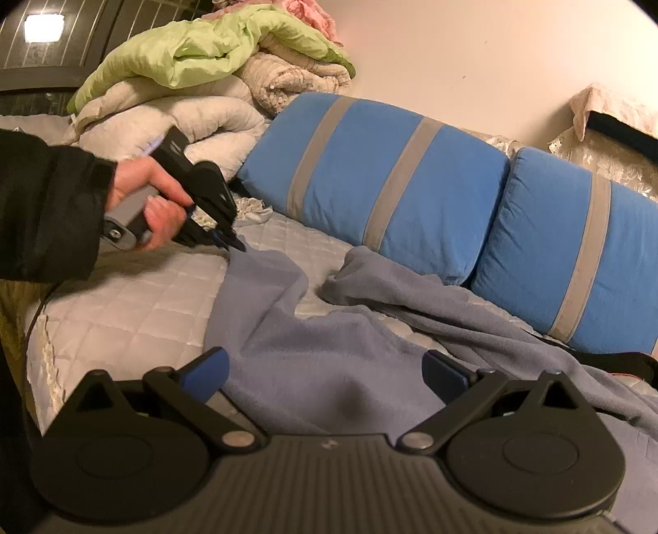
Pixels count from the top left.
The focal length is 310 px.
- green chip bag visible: No.
- pixel of the cream wall: (473,54)
- quilted white mattress cover position in the image: (136,304)
